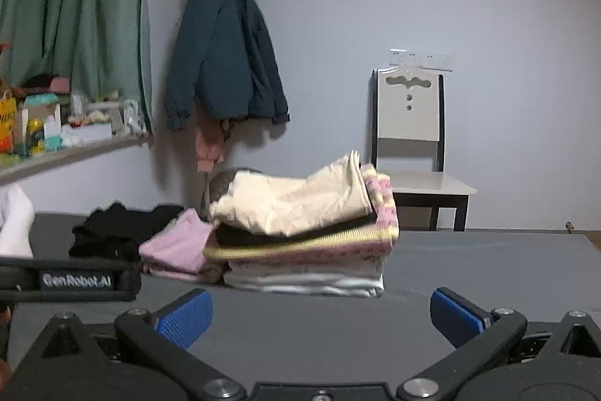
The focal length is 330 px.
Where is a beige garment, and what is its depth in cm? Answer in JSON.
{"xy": [259, 204], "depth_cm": 44.2}
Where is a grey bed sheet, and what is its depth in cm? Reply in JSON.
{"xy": [259, 336], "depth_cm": 35.7}
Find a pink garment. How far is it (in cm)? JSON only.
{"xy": [173, 253], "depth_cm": 46.3}
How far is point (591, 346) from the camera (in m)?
0.063
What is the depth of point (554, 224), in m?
1.669
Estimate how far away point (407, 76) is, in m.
1.504
